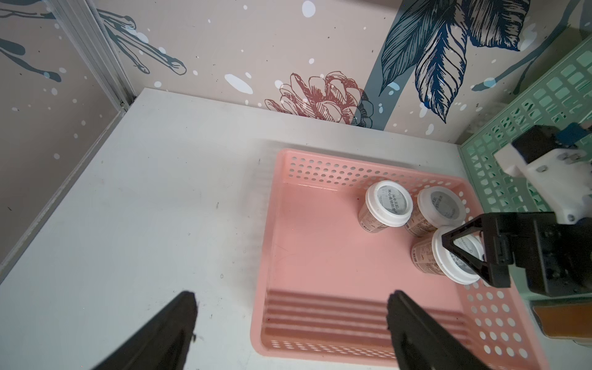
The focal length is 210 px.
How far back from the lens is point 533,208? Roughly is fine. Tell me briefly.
Close to 33 cm.
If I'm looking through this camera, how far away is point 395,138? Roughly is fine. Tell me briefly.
Approximately 52 cm.
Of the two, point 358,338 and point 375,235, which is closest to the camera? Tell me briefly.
Point 358,338, I think.
